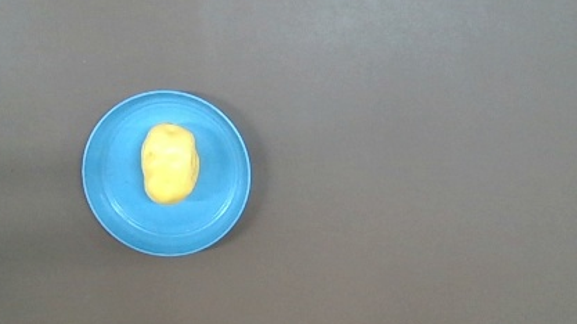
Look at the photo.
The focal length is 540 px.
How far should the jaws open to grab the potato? 64mm
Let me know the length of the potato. 91mm
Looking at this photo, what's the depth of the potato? 591mm
